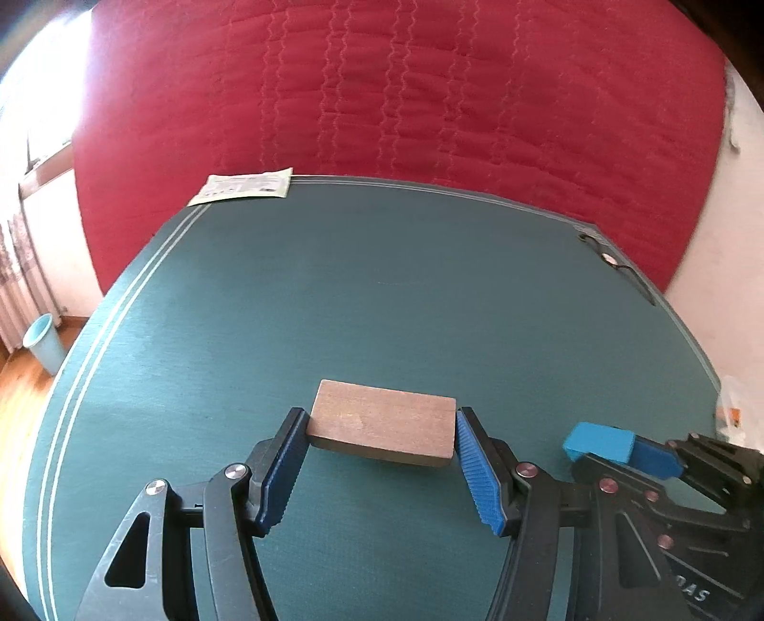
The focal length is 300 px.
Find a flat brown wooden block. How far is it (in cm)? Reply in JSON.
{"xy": [382, 429], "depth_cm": 11.1}
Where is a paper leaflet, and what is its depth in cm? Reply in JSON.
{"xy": [244, 187], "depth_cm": 35.0}
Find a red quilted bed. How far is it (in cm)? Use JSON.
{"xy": [406, 86], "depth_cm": 34.1}
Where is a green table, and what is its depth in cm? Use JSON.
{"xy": [382, 287], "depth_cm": 23.3}
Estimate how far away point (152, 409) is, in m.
0.131
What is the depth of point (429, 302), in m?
0.227
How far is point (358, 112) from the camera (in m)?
0.368
